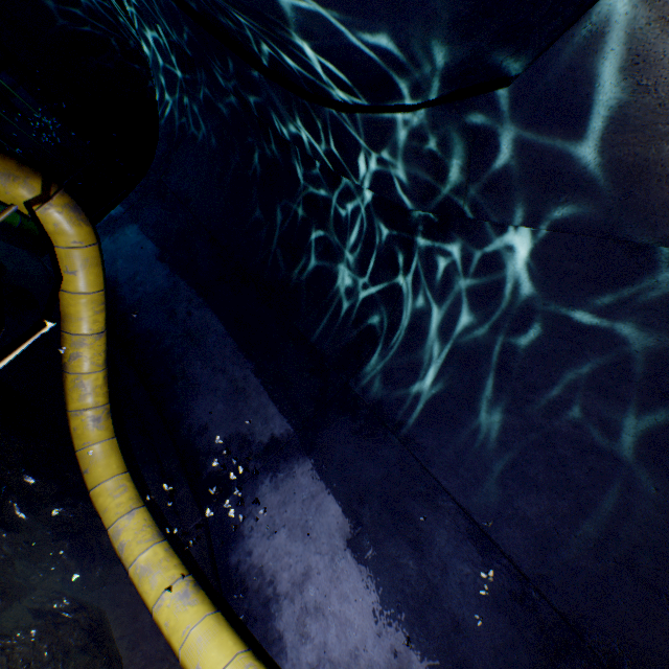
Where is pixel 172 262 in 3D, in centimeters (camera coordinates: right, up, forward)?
(-303, 135, 629)

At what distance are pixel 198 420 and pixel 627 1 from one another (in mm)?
5599

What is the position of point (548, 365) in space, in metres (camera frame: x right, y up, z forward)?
(1.59, -0.23, 2.48)

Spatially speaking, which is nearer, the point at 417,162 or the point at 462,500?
the point at 417,162

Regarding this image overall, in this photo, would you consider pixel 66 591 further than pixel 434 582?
Yes

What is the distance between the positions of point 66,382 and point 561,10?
4.93m

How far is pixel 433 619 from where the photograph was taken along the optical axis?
2506 millimetres

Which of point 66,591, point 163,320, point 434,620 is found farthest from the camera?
point 163,320

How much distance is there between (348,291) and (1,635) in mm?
4318

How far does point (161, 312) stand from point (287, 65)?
456 centimetres

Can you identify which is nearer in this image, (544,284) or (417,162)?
(544,284)

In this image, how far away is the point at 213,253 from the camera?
616 centimetres

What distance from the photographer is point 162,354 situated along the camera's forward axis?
5.80m

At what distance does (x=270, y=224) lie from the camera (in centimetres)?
559

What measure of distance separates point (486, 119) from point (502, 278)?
4.00ft

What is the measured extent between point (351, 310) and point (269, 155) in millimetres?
2726

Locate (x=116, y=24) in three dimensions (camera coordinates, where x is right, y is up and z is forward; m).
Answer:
(-4.60, 6.54, 7.06)

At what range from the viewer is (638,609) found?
1.94 m

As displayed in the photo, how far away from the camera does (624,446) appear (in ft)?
6.82

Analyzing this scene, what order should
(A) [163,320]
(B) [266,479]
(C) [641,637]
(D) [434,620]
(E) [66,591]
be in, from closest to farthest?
(C) [641,637], (D) [434,620], (E) [66,591], (B) [266,479], (A) [163,320]

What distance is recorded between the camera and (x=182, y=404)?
17.5 feet

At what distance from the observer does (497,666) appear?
2203mm

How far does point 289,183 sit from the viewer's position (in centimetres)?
499
